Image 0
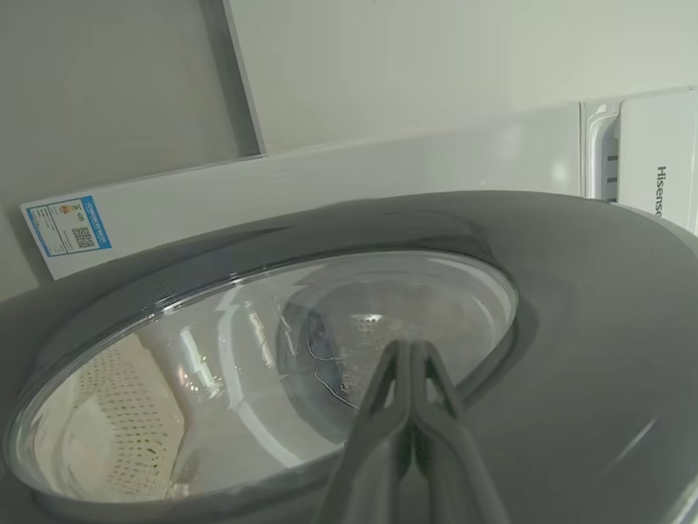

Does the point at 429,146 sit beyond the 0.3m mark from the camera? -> Yes
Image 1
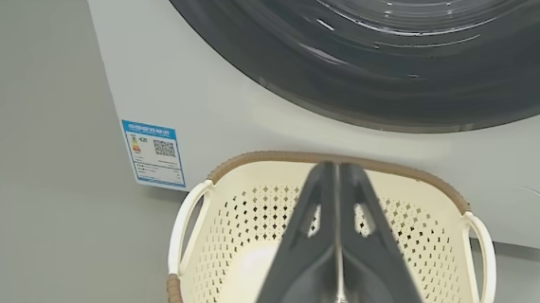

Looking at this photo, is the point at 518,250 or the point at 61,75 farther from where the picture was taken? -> The point at 61,75
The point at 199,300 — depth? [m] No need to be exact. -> 0.49m
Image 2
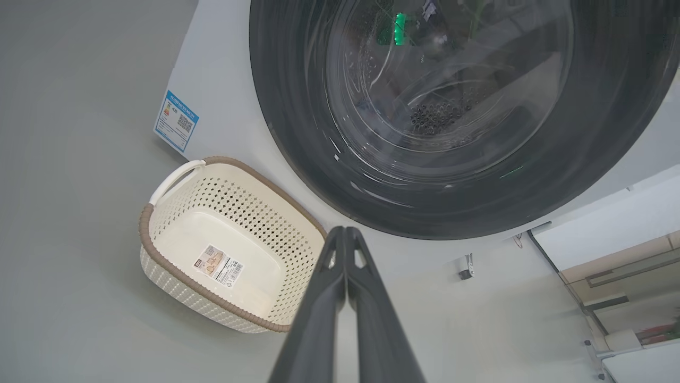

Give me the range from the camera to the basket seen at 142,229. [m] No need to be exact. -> 0.31m
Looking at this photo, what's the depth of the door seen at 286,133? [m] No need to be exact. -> 0.39m
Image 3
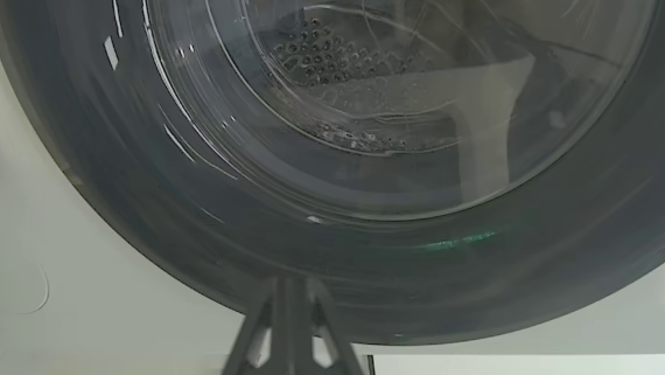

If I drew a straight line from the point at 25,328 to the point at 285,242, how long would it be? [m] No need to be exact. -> 0.27m
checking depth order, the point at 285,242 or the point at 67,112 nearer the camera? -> The point at 67,112
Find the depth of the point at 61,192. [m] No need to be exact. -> 0.41m
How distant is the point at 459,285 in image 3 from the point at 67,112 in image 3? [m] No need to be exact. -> 0.29m
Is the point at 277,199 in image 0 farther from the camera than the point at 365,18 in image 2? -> Yes
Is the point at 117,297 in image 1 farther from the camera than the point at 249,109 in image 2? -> Yes
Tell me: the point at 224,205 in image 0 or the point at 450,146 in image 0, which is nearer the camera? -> The point at 450,146 in image 0
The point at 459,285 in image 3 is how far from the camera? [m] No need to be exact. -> 0.42m
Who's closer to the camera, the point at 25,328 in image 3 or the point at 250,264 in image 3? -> The point at 250,264 in image 3
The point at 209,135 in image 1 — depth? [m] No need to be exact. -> 0.56m
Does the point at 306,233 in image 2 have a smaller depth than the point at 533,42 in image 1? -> No
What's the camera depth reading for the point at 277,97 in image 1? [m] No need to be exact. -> 0.49m
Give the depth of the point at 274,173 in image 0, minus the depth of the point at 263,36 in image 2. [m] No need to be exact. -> 0.16m
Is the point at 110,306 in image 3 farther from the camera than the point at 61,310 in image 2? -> Yes
